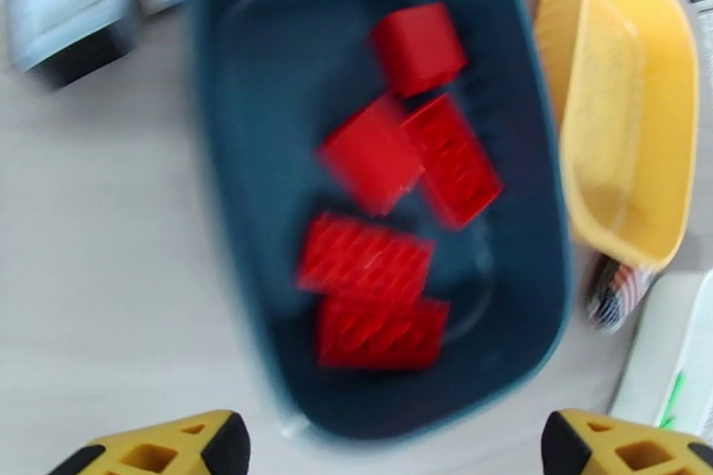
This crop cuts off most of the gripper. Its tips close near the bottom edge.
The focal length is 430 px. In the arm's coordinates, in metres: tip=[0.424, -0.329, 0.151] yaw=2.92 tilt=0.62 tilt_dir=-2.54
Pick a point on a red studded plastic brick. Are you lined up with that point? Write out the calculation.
Red studded plastic brick: at (417, 45)
Spot straight below the gripper: (271, 323)
Error right in the picture ~ 0.065 m
Error up in the picture ~ 0.142 m
Picture right, in the arm's axes = (cos(yaw), sin(yaw)) = (cos(2.92), sin(2.92)) = (-0.976, 0.220)
Picture up, in the arm's axes = (-sin(yaw), cos(yaw)) = (-0.220, -0.976)
Move = error right * picture right + error up * picture up = 0.065 * (-0.976, 0.220) + 0.142 * (-0.220, -0.976) = (-0.095, -0.124) m
Goal = tip + move = (0.424, -0.329) + (-0.095, -0.124) = (0.329, -0.453) m
Length of the move = sqrt((-0.095)**2 + (-0.124)**2) = 0.156 m
Lined up (within 0.02 m)? 0.156 >= 0.02, so no
